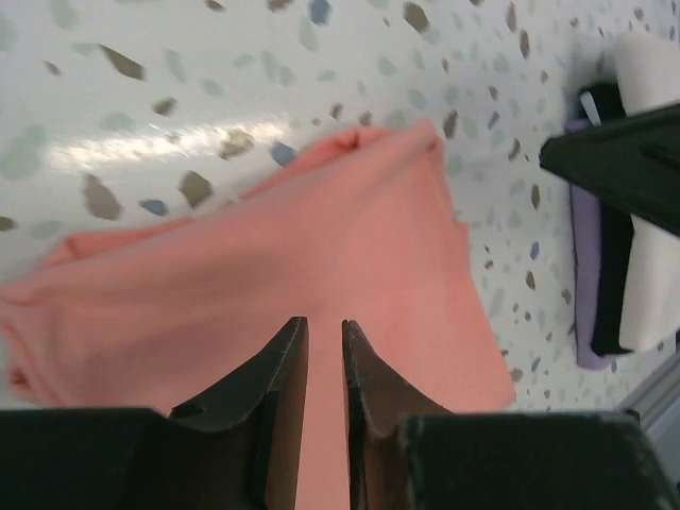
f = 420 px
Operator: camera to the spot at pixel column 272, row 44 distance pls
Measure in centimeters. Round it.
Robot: 21cm.
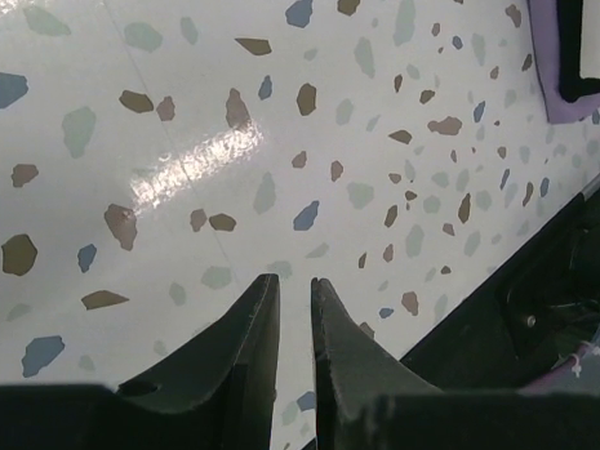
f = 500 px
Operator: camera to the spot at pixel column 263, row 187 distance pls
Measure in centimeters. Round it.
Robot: 25cm.
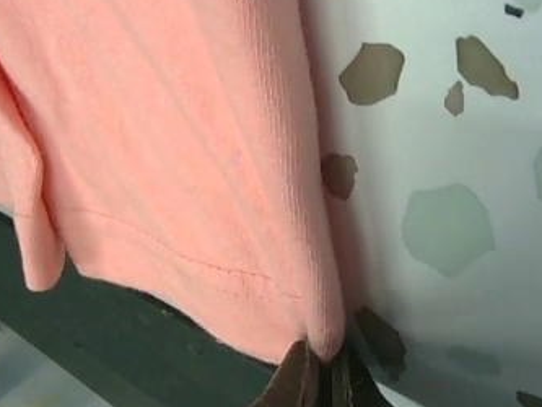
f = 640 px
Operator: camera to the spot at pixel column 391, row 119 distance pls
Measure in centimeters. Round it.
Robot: 10cm.
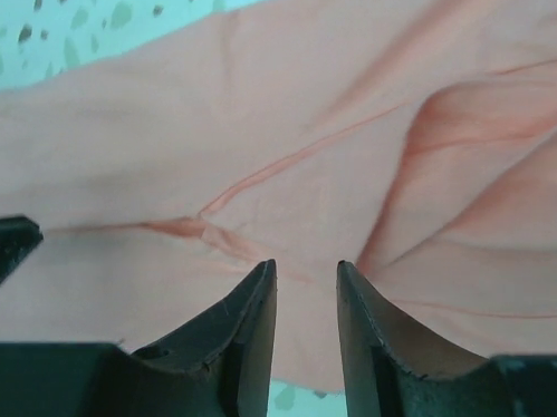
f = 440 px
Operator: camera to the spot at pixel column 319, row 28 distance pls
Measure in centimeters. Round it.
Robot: 23cm.
